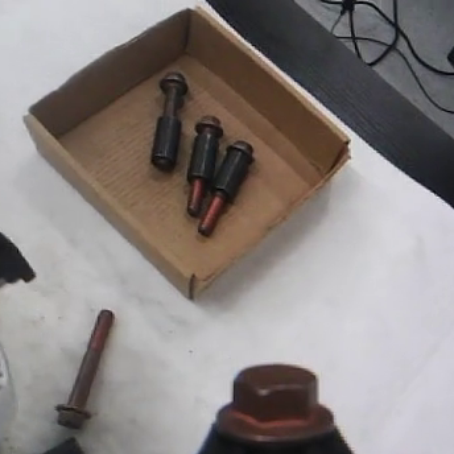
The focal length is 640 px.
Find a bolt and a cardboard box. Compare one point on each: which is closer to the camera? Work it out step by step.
Bolt: pixel (273, 393), depth ≈ 10.1 cm
Cardboard box: pixel (108, 139), depth ≈ 45.5 cm
Comparison: 10.1 < 45.5
Closer: bolt
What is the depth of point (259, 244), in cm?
44.9
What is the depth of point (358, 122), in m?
0.50
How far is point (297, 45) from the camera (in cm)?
51.4
